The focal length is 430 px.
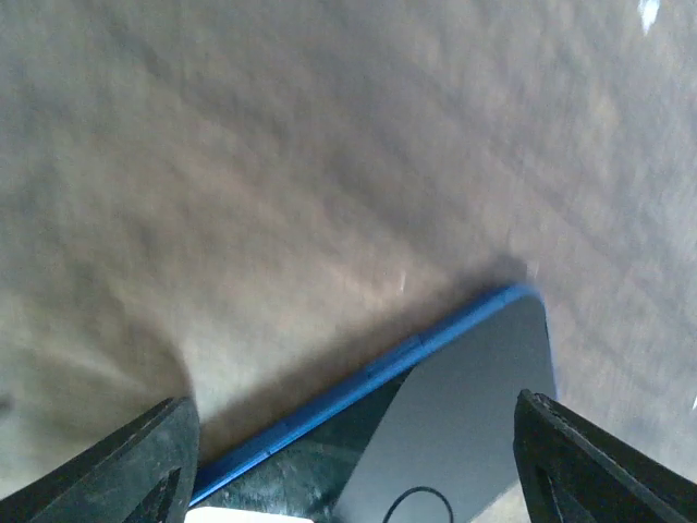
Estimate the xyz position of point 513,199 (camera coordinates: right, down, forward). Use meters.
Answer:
(0.047, -0.019, 0.125)

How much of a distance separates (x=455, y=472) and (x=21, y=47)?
0.483 ft

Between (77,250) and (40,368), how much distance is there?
0.03m

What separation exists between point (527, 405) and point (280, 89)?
8.4 cm

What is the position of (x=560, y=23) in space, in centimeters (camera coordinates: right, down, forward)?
(5.8, -6.8, 11.8)

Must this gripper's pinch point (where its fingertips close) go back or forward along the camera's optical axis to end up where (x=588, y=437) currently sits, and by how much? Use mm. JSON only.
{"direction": "back", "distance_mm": 26}

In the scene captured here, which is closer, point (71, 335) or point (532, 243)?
point (71, 335)

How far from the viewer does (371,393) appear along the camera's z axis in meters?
0.11

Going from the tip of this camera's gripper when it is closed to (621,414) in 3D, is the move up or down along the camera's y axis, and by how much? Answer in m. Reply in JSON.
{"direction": "down", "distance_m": 0.030}

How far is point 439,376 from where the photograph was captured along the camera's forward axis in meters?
0.12

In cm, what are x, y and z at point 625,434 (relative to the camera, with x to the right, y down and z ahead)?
(12.1, 7.5, 18.7)

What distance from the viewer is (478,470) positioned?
0.450ft

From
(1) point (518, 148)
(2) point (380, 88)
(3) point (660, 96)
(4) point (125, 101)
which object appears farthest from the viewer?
(3) point (660, 96)

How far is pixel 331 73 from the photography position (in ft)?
0.31

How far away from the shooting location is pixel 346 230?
0.10 m

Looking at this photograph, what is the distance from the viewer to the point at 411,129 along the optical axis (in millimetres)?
105

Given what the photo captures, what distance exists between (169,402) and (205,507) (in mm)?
34

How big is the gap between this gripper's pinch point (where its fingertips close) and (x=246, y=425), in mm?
28

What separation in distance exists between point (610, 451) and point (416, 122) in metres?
0.08

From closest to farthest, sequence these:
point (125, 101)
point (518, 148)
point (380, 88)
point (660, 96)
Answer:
point (125, 101) → point (380, 88) → point (518, 148) → point (660, 96)

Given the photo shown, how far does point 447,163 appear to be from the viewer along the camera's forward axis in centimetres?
11.2

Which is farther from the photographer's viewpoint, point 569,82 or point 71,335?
point 569,82

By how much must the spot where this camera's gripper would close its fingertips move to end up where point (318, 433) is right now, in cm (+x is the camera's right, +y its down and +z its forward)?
(-0.9, 0.8, 1.2)

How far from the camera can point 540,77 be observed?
4.71 inches

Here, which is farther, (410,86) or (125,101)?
(410,86)

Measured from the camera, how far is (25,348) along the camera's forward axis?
80 millimetres
